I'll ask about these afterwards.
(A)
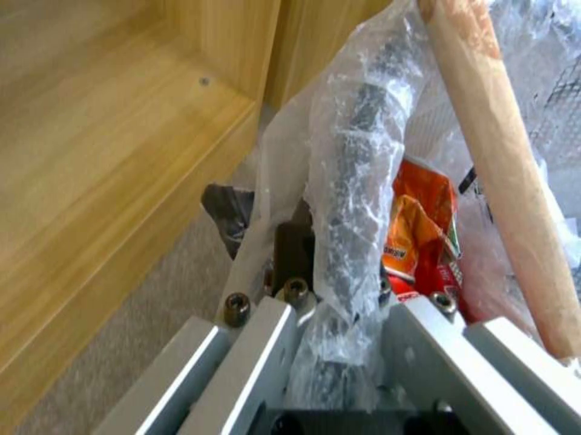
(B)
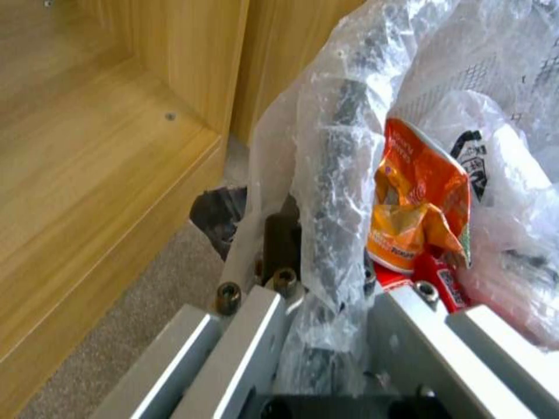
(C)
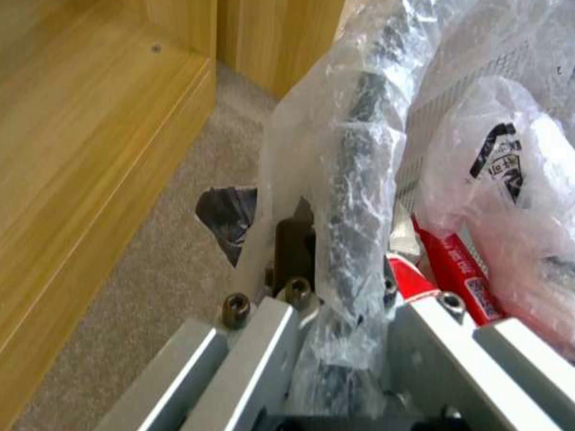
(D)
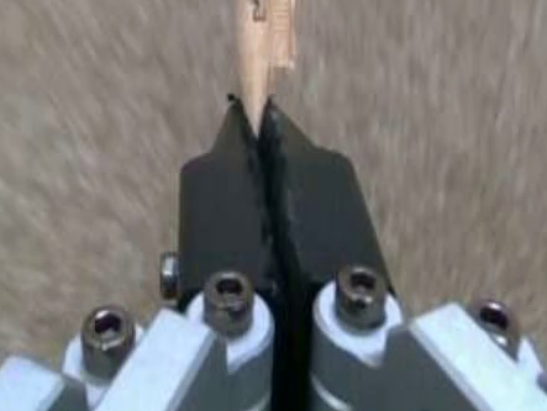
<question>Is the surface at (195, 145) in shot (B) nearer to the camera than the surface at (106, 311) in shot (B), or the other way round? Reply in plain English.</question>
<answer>Looking at the surface at (106, 311) in shot (B) and the surface at (195, 145) in shot (B), the camera sits closer to the surface at (106, 311) in shot (B).</answer>
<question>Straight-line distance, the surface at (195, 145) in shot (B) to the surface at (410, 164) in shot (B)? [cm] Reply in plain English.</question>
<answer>The distance from the surface at (195, 145) in shot (B) to the surface at (410, 164) in shot (B) is 31.3 centimeters.</answer>
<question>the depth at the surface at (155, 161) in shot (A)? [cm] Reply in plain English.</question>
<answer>The surface at (155, 161) in shot (A) appears at a camera distance of 36.0 centimeters.</answer>
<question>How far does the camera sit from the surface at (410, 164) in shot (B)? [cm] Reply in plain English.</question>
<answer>Seen from the camera, the surface at (410, 164) in shot (B) lies at a depth of 19.9 centimeters.</answer>
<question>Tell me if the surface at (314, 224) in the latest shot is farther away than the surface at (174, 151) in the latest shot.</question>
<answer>no</answer>
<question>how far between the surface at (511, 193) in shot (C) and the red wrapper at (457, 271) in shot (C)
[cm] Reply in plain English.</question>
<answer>The distance separating the surface at (511, 193) in shot (C) and the red wrapper at (457, 271) in shot (C) is roughly 4.8 centimeters.</answer>
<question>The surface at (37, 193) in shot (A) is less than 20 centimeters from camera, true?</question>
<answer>no</answer>
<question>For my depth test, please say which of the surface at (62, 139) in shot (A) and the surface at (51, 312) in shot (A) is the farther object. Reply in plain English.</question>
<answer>In terms of distance to the camera, between the surface at (62, 139) in shot (A) and the surface at (51, 312) in shot (A) the larger belongs to the surface at (62, 139) in shot (A).</answer>
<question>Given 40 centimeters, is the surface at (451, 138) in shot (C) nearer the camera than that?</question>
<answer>yes</answer>
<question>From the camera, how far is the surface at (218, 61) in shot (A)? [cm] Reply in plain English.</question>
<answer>From where the picture was taken, the surface at (218, 61) in shot (A) is about 45.2 centimeters away.</answer>
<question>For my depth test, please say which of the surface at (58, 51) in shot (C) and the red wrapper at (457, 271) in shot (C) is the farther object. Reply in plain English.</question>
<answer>Given the surface at (58, 51) in shot (C) and the red wrapper at (457, 271) in shot (C), the farther one from the lens is the surface at (58, 51) in shot (C).</answer>
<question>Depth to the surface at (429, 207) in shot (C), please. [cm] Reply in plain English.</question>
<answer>The estimated depth of the surface at (429, 207) in shot (C) from the camera is 21.9 centimeters.</answer>
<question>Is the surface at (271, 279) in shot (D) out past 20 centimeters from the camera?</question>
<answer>no</answer>
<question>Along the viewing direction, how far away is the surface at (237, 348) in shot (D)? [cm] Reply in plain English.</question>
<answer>The distance from the camera to the surface at (237, 348) in shot (D) is 8.9 centimeters.</answer>
